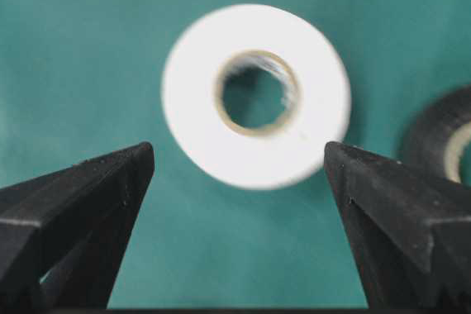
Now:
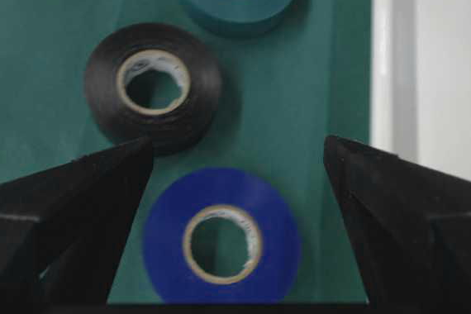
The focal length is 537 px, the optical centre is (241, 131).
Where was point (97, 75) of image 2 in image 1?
[424, 149]
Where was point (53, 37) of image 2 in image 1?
[356, 74]
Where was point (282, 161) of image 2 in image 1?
out of view
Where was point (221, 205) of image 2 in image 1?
out of view
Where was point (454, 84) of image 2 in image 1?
out of view
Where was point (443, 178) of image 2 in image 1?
on the gripper
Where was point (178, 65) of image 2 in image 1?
out of view
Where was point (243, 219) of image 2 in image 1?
out of view
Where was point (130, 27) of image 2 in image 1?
[467, 87]
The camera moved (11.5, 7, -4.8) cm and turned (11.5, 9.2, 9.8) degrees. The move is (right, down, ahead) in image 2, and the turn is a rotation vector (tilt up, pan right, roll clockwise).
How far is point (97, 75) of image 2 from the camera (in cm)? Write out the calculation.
Match in image 1: (424, 149)
Lens distortion: small
With the camera's turn undone = (424, 149) rotated by (-11.5, -9.2, -9.8) degrees = (344, 232)
Shift in x = 344 - 97 = 247 px
Pixels from centre = 344 - 241 = 103 px
Depth = (focal length * move right - pixels from centre * move ahead) / shift = (537 * 11.5 - 103 * (-4.8)) / 247 = (6175.5 - (-494.4)) / 247 = 6669.9 / 247 = 27.0 cm
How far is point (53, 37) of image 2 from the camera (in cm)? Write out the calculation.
Match in image 1: (356, 74)
Lens distortion: small
With the camera's turn undone = (356, 74) rotated by (-11.5, -9.2, -9.8) degrees = (266, 171)
Shift in x = 266 - 53 = 213 px
Pixels from centre = 266 - 241 = 25 px
Depth = (focal length * move right - pixels from centre * move ahead) / shift = (537 * 11.5 - 25 * (-4.8)) / 213 = (6175.5 - (-120)) / 213 = 6295.5 / 213 = 29.6 cm
